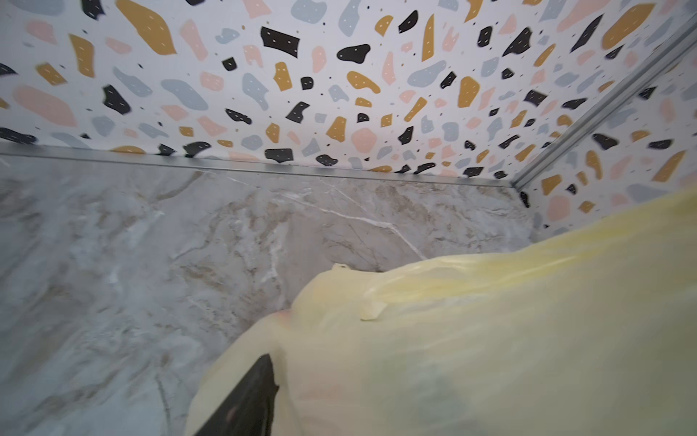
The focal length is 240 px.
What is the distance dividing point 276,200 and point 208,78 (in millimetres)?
194

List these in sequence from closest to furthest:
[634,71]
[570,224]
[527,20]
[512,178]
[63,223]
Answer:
1. [63,223]
2. [527,20]
3. [634,71]
4. [570,224]
5. [512,178]

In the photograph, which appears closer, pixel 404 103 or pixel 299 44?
pixel 299 44

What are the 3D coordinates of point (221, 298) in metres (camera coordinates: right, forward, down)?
(-0.171, 0.340, 0.094)

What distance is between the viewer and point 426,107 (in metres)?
0.47

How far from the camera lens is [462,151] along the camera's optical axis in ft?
1.91

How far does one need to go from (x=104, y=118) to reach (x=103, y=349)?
0.31m

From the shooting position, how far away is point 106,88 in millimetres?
341

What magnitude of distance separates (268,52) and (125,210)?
0.30 m

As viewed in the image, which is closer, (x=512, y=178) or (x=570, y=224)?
(x=570, y=224)

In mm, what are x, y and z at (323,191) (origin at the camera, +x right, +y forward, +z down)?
(-42, 481, -63)

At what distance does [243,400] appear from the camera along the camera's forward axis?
64 millimetres

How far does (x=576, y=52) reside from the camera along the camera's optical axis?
0.43m

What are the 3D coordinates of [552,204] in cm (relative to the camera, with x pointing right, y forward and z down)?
(53.7, 63.2, -5.5)

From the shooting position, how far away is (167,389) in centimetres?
27.9

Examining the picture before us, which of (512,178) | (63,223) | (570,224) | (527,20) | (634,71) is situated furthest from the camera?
(512,178)

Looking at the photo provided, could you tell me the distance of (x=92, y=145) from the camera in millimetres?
403

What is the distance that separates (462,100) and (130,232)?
1.942 feet

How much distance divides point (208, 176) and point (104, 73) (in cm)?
17.0

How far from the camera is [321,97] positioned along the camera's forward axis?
1.363 feet

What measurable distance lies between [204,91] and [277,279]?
0.949 feet

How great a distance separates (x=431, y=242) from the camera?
494mm

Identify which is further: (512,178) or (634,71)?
(512,178)
